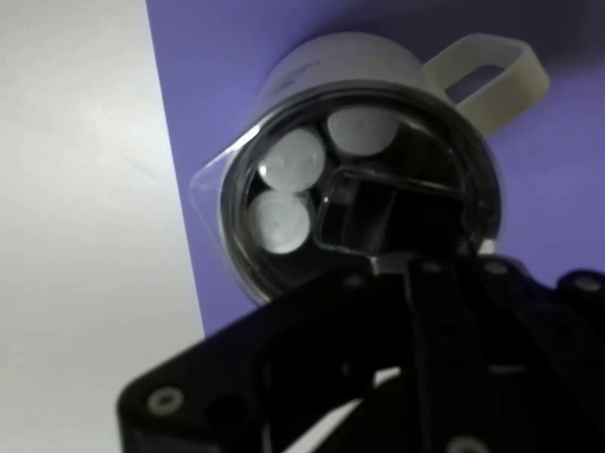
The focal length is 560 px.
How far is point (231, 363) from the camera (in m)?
0.094
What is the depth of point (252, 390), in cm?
9.0
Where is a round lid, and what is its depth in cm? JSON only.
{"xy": [293, 162], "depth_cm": 17.1}
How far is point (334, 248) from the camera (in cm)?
17.9
